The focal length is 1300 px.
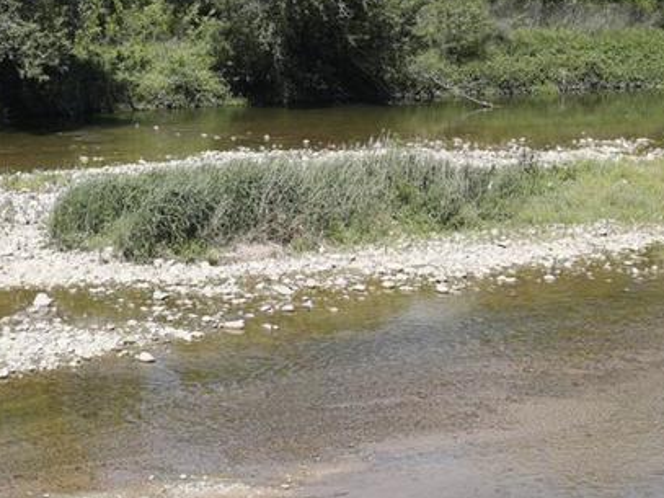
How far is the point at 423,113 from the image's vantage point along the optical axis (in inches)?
2136

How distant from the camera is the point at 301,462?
50.2ft

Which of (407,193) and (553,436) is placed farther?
(407,193)

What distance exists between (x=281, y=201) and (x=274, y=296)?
12.4ft

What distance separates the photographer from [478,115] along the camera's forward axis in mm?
53708

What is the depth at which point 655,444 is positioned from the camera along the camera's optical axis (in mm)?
16347

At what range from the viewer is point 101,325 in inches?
800

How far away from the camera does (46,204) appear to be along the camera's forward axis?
92.2 feet

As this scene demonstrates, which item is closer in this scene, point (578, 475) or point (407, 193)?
point (578, 475)

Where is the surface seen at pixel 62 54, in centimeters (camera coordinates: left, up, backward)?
(1014, 738, -4852)

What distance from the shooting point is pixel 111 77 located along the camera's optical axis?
53472 mm

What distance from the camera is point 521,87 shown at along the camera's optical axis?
2457 inches

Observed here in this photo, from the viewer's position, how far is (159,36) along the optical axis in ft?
191

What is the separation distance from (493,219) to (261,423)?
39.6ft

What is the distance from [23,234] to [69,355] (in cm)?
764

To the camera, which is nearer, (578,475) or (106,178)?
(578,475)

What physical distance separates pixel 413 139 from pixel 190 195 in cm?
2085

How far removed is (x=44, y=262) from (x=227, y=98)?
109ft

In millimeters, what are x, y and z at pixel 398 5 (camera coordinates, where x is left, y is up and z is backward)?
(-2773, 10510, -57696)

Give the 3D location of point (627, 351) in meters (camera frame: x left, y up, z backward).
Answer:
(-4.23, -1.50, -20.16)

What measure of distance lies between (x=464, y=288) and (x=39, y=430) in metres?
9.56
